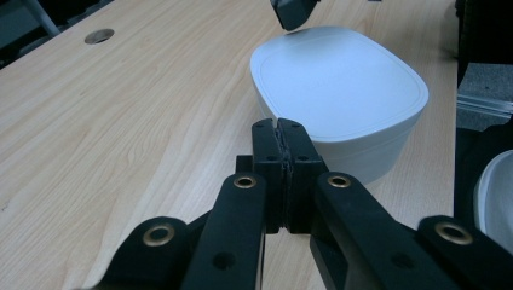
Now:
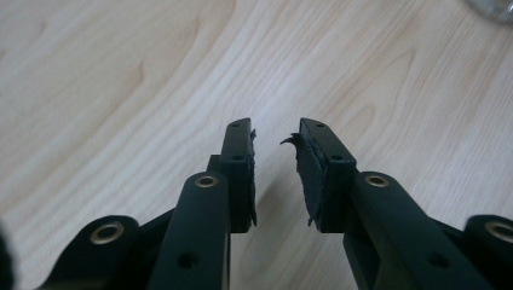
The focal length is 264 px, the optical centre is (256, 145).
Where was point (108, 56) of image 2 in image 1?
out of view
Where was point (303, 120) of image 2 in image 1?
on the gripper
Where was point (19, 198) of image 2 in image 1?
out of view
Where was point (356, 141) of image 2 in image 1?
out of view
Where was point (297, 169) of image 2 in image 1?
out of view
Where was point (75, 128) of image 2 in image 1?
out of view
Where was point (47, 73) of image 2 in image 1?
out of view
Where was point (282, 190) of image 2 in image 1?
out of view
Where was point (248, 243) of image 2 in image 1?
out of view
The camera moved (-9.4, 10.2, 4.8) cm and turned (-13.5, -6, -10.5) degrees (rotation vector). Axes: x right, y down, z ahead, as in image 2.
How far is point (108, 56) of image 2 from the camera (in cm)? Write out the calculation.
Match in image 1: out of view, so can't triangulate
Depth by eye ≈ 17.6 cm
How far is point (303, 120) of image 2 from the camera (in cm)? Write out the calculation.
Match in image 1: it moves with the camera, so can't triangulate
Depth by eye ≈ 10.6 cm
